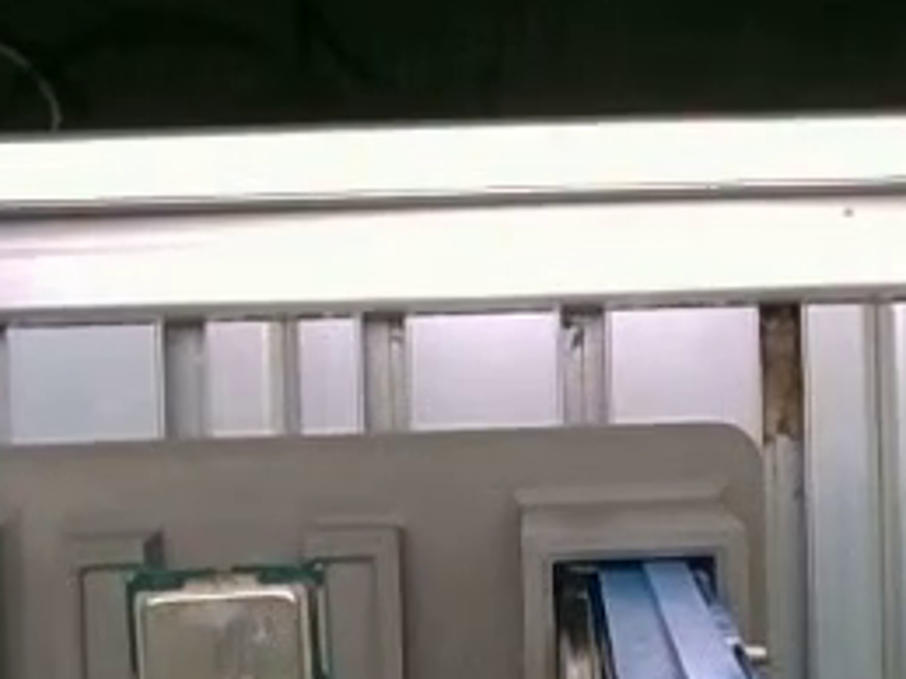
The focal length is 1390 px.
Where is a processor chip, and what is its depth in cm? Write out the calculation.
Position in the image: (229, 642)
Opposite edges: (137, 670), (319, 663)
Apparent size = √((319 − 137)² + (670 − 663)²) = 182 px
Actual size ≈ 3.4 cm
Distance = focal length × actual size / apparent size = 1390 × 3.4 / 182 = 26.0 cm
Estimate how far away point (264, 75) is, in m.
1.099
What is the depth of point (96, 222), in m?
0.275
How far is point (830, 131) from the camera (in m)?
0.278
